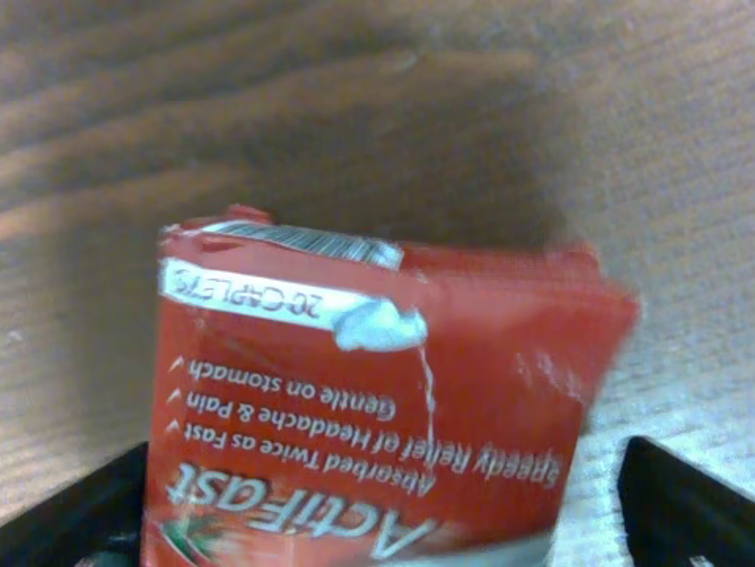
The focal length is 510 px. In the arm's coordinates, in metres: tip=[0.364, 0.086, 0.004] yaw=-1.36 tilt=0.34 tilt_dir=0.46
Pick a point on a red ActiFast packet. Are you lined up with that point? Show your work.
Red ActiFast packet: pixel (379, 394)
Spot straight below the gripper: (378, 465)
Gap right in the picture ≈ 0.003 m
Gap up in the picture ≈ 0.022 m
Picture right, in the arm's axes = (cos(yaw), sin(yaw)) = (cos(-1.36), sin(-1.36)) = (0.209, -0.978)
Picture up, in the arm's axes = (-sin(yaw), cos(yaw)) = (0.978, 0.209)
Move = gap right * picture right + gap up * picture up = 0.003 * (0.209, -0.978) + 0.022 * (0.978, 0.209) = (0.022, 0.002) m
Target = tip + move = (0.364, 0.086) + (0.022, 0.002) = (0.386, 0.088) m
Distance to move = sqrt(0.022^2 + 0.002^2) = 0.022 m
Lined up (within 0.02 m)? 0.022 >= 0.02, so no
